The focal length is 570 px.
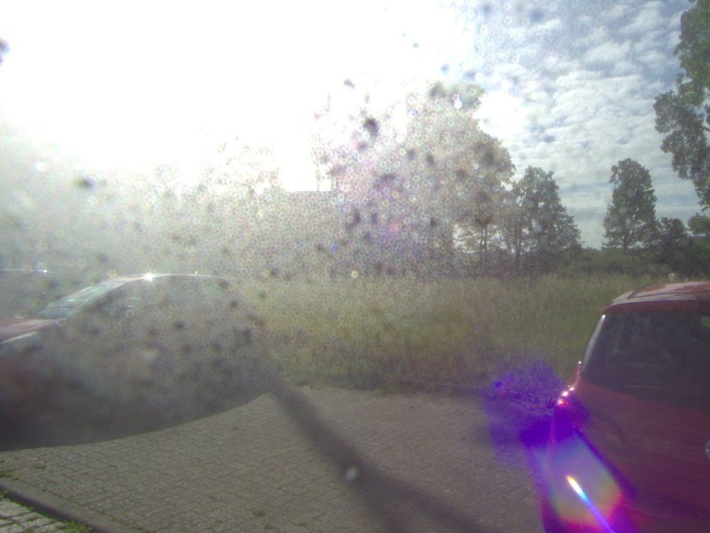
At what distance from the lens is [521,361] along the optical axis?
7247mm

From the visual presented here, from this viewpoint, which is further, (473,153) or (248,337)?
(473,153)

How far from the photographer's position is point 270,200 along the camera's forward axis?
230 ft

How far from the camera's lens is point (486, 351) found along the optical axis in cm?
780

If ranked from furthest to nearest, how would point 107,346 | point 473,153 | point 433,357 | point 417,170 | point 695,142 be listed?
1. point 417,170
2. point 473,153
3. point 695,142
4. point 433,357
5. point 107,346

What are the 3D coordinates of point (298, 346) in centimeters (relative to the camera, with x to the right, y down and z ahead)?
(-94, 133, 1006)

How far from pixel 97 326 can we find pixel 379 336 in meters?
3.80

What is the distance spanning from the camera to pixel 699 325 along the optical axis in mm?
2353

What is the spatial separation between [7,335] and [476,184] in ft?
157

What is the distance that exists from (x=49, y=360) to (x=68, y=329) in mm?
384

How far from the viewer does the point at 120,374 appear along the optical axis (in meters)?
7.50

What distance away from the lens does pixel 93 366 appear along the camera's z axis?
292 inches

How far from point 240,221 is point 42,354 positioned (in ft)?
239

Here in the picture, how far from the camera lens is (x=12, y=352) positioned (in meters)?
6.96

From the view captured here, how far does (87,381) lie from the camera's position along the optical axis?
722 cm

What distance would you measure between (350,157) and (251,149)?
92.0 feet

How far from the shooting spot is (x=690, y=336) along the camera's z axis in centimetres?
283

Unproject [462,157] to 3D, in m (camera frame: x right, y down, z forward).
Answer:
(10.15, -9.83, 52.49)

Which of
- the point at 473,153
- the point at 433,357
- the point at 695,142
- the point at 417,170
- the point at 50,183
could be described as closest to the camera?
the point at 433,357

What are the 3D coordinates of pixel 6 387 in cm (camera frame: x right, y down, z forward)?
(-368, 124, 668)

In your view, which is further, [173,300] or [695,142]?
[695,142]

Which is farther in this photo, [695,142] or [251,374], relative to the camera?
[695,142]

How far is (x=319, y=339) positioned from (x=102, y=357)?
3249 mm
